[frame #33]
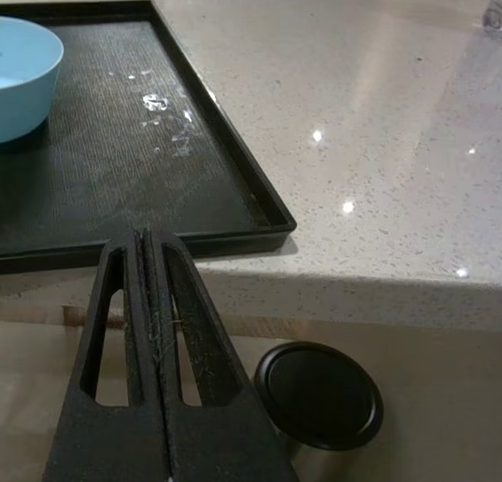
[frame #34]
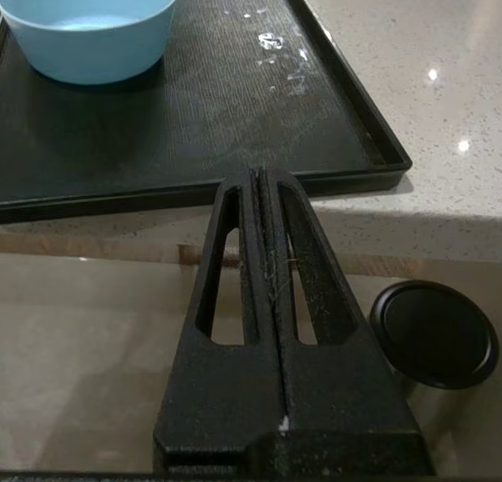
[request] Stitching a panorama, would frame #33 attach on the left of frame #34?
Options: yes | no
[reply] no
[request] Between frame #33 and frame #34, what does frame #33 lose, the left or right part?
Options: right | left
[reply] left
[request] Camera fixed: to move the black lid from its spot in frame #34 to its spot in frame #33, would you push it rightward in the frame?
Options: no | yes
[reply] no
